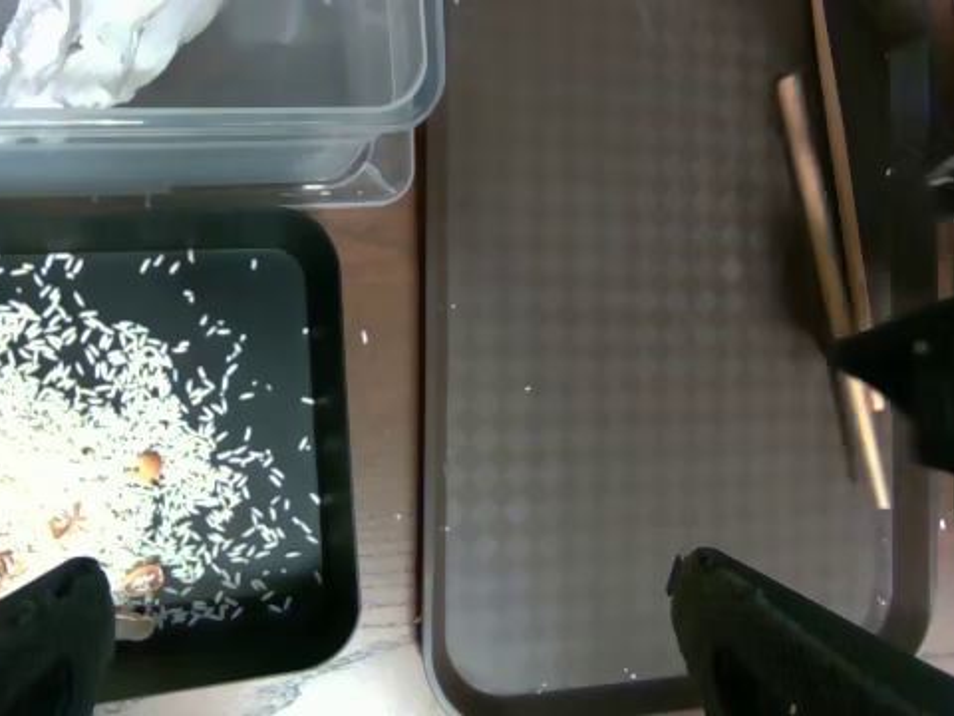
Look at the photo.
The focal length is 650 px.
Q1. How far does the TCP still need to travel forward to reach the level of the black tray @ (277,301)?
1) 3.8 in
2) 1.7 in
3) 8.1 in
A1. 3) 8.1 in

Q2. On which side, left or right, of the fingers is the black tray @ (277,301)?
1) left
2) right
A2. 1) left

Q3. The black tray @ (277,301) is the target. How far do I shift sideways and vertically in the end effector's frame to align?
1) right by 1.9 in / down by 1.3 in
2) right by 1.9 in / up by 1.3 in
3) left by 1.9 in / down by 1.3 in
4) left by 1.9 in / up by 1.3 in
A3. 3) left by 1.9 in / down by 1.3 in

